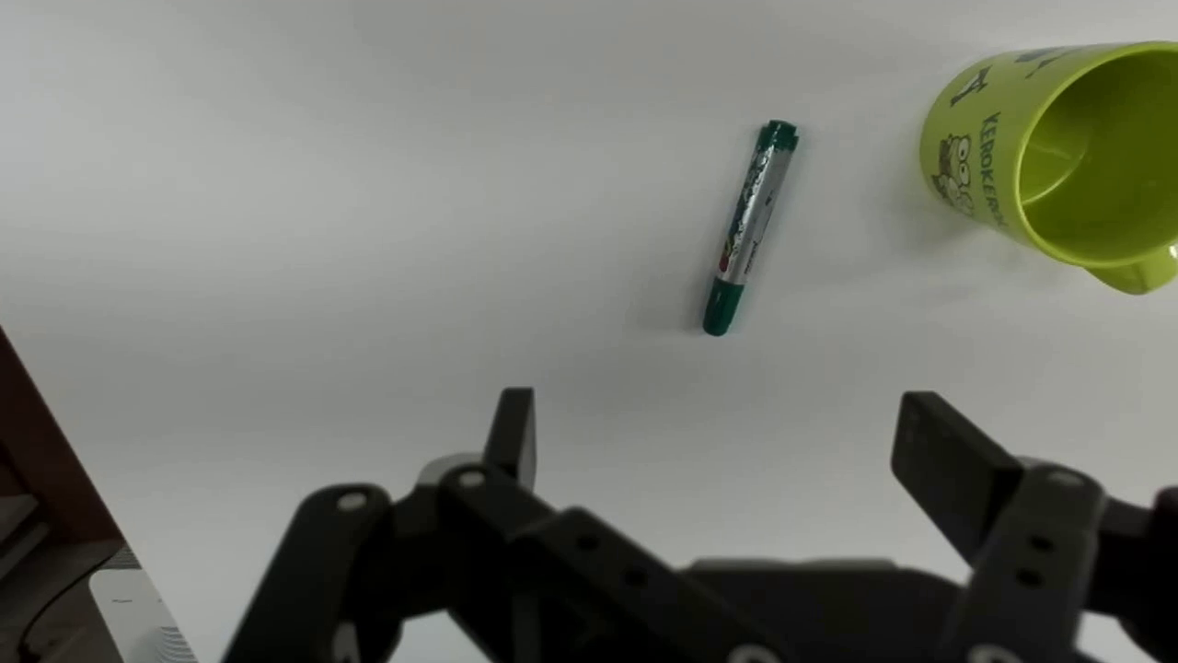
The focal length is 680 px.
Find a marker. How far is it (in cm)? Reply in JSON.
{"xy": [750, 225], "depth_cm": 35.9}
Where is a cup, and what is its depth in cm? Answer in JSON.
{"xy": [976, 148], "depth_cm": 29.7}
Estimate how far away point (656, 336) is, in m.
0.404
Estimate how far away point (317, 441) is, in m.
0.445
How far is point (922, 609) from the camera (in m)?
0.088
